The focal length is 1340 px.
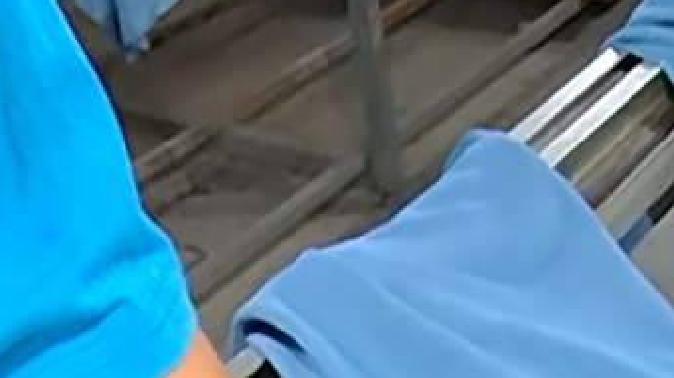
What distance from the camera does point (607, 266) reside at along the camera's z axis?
2.440 feet

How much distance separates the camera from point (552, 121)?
0.994 m

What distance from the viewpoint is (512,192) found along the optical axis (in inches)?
31.37

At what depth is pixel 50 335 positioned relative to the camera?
1.156 ft

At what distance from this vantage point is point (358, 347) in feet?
2.193

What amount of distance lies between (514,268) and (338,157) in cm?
177.4

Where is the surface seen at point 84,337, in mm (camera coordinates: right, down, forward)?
(-65, 38, 357)

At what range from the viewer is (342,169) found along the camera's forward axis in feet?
8.283

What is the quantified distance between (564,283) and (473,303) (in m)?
0.057

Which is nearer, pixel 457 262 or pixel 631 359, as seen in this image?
pixel 631 359

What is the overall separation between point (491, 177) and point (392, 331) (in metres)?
0.178

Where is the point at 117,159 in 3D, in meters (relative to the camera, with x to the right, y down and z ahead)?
(-0.057, -0.008, 0.362)

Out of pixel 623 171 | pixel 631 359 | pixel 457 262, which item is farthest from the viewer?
pixel 623 171

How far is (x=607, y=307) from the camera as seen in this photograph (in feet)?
2.346

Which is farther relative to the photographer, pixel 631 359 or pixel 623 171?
pixel 623 171

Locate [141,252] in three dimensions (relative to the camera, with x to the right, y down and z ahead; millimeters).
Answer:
(-53, 17, 372)

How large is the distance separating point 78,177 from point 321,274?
0.358 metres

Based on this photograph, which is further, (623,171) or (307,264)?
(623,171)

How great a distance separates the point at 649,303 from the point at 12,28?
46.4 cm

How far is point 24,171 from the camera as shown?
1.144ft

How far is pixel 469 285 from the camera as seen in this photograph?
28.44 inches

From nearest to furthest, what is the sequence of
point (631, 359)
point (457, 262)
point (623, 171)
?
point (631, 359), point (457, 262), point (623, 171)
